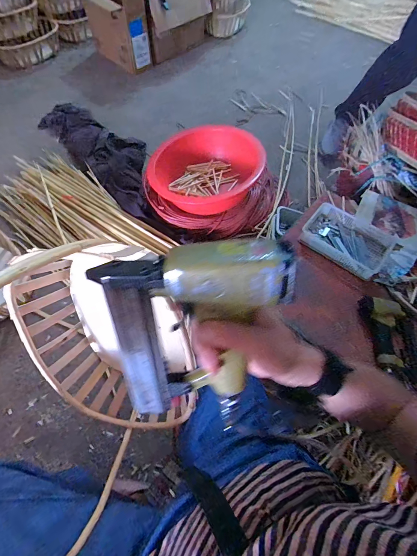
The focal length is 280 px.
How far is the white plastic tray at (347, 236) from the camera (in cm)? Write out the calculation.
Endpoints: (309, 218), (384, 263)
True size ≈ 26.9 cm
Apparent size = √((384 − 309)² + (263 − 218)²) = 87 px
Distance = focal length × true size ÷ apparent size = 280 × 26.9 ÷ 87 = 86.6 cm
